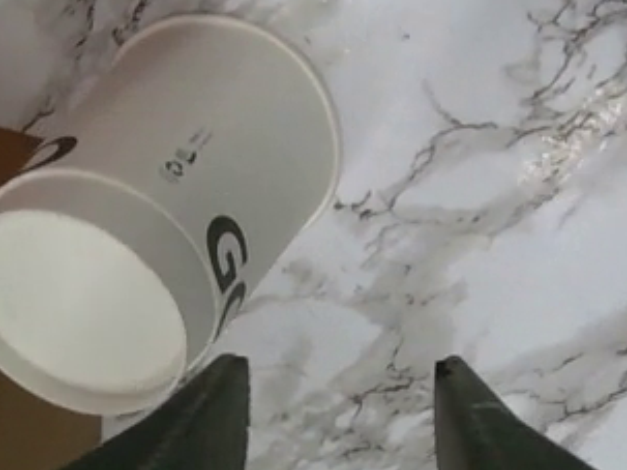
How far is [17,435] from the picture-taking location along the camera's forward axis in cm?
28.4

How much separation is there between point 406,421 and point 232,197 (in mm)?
165

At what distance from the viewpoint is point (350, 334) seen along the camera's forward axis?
32.4 cm

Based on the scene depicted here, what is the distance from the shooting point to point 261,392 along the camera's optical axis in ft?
1.157

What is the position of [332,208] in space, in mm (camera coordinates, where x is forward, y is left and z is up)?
(296, -7, 10)

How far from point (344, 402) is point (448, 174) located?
0.388ft

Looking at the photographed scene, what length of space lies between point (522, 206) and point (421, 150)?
4.0cm

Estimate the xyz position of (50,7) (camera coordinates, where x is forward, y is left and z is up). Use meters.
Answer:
(0.283, 0.088, 0.077)

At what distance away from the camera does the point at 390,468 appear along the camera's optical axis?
0.358m

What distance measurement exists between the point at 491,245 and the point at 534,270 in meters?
0.018

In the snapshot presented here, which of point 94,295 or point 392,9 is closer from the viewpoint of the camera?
point 94,295

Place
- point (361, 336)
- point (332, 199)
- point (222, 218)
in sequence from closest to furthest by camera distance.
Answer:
point (222, 218) < point (332, 199) < point (361, 336)

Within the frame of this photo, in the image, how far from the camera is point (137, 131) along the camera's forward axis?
0.694ft

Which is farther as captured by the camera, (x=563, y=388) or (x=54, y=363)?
(x=563, y=388)

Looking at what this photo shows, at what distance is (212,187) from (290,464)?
0.201 meters

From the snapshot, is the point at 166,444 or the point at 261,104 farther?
the point at 261,104

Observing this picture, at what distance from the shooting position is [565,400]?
1.030 ft

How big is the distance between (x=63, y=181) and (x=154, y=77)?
0.173 ft

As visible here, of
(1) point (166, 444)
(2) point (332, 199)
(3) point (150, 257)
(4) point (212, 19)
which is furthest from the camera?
(2) point (332, 199)

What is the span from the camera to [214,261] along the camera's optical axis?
0.666 ft

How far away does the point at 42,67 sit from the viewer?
297 millimetres

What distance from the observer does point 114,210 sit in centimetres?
19.2

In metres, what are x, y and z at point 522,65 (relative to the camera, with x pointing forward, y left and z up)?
(0.252, -0.065, 0.053)
